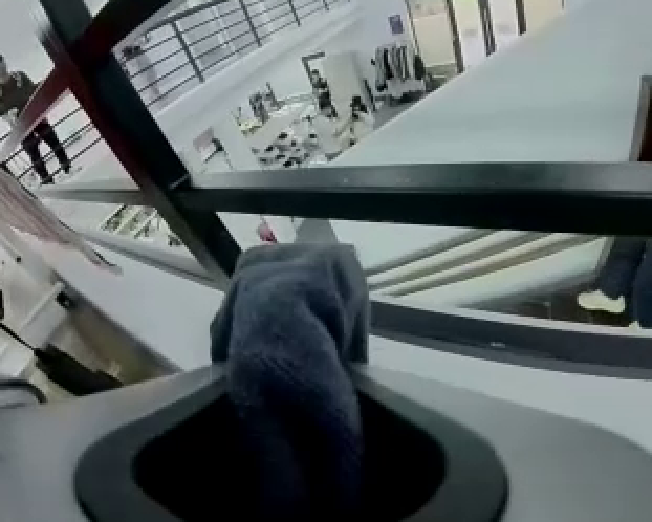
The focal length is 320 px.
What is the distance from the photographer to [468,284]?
2517 mm

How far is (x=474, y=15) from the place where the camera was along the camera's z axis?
5247mm

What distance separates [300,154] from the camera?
16.435 ft

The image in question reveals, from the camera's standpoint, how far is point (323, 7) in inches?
195.17

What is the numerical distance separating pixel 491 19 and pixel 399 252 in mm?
6445

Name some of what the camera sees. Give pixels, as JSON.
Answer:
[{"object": "cloth", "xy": [294, 363]}, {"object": "horizontal rail", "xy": [567, 198]}]

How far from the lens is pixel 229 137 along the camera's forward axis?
3.642 m

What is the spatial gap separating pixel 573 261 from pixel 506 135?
3.518 feet

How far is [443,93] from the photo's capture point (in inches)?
55.09

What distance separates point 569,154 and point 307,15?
518.2cm

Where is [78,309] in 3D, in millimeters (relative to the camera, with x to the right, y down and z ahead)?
(-999, 235, 1081)

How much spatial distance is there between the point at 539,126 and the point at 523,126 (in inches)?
3.31

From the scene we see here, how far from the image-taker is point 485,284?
7.960ft

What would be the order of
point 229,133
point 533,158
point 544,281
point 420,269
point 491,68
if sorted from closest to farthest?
1. point 491,68
2. point 533,158
3. point 544,281
4. point 420,269
5. point 229,133

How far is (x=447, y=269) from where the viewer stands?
2.420m

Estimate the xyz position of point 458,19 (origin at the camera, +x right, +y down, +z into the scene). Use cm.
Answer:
(307.5, -518.7, 545.7)

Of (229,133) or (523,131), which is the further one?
(229,133)

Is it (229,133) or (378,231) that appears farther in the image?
(229,133)
